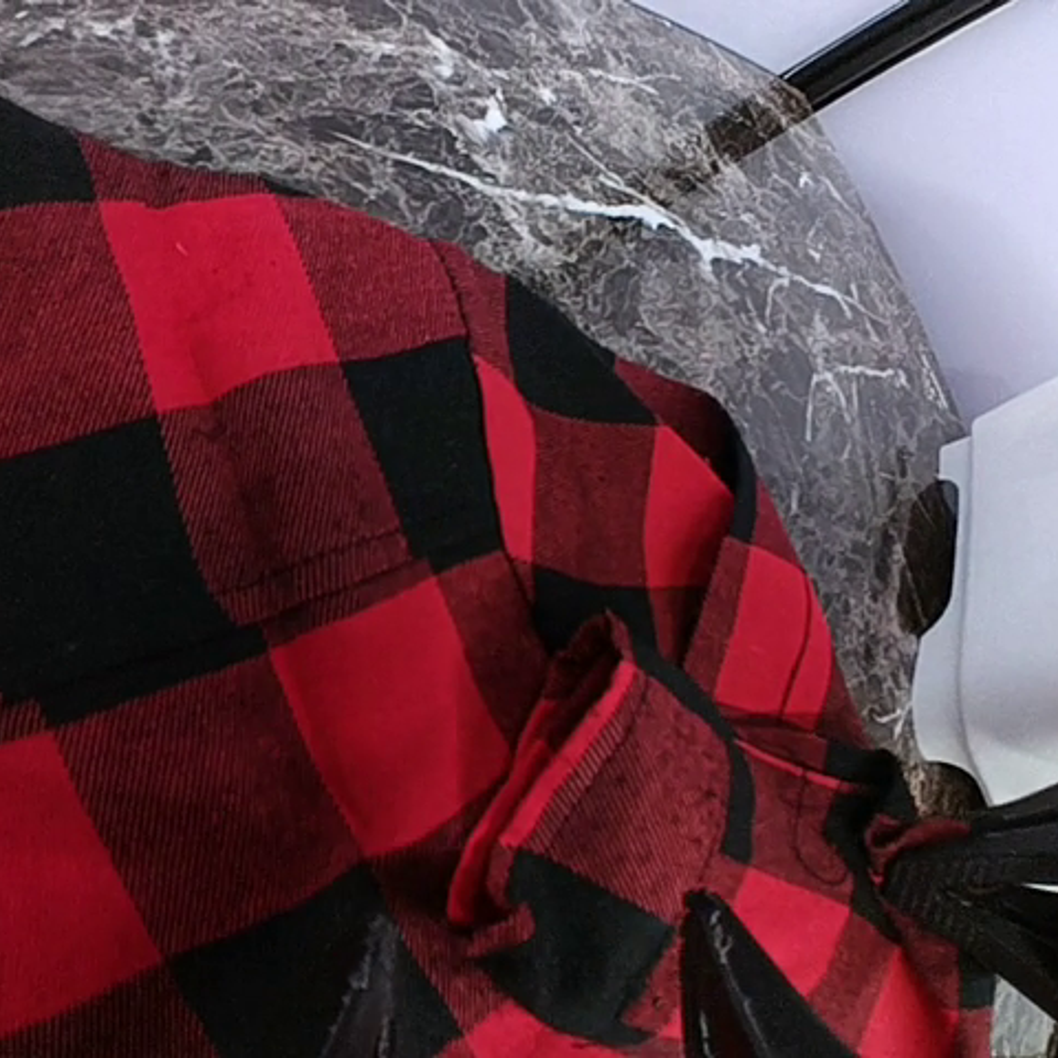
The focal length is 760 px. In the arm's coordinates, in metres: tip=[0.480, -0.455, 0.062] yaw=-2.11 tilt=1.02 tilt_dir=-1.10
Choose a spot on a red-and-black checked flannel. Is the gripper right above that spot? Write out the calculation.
Red-and-black checked flannel: pixel (296, 600)
Spot straight below the gripper: (408, 910)
Gap right in the picture ≈ -0.026 m
Gap up in the picture ≈ 0.050 m
Picture right, in the arm's axes = (cos(yaw), sin(yaw)) = (cos(-2.11), sin(-2.11)) = (-0.513, -0.858)
Picture up, in the arm's axes = (-sin(yaw), cos(yaw)) = (0.858, -0.513)
Move = gap right × picture right + gap up × picture up = -0.026 × (-0.513, -0.858) + 0.050 × (0.858, -0.513) = (0.056, -0.003) m
Target = tip + move = (0.480, -0.455) + (0.056, -0.003) = (0.536, -0.458) m
Distance to move = √(0.056² + (-0.003)²) = 0.056 m
Lined up (within 0.02 m)? 0.056 ≥ 0.02, so no
